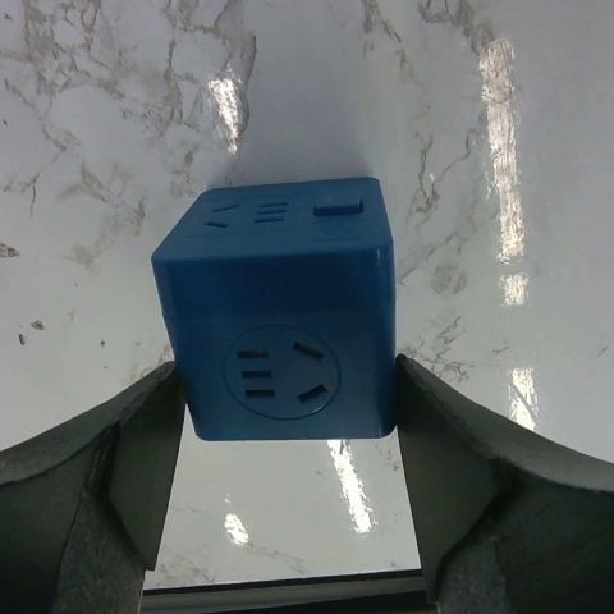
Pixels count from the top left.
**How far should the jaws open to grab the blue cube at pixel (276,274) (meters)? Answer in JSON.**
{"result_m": 0.057}

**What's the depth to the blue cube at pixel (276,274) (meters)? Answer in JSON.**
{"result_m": 0.117}

